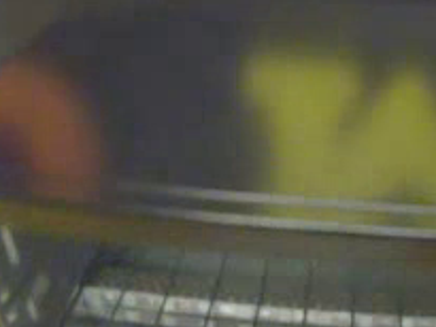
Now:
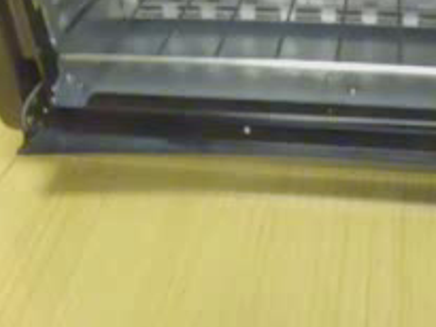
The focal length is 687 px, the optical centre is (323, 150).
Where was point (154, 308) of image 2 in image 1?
out of view
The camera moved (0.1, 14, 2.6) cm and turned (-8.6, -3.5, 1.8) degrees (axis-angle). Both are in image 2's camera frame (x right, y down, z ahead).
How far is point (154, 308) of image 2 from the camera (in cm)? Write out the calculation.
Match in image 1: out of view, so can't triangulate
Depth ≈ 24.9 cm
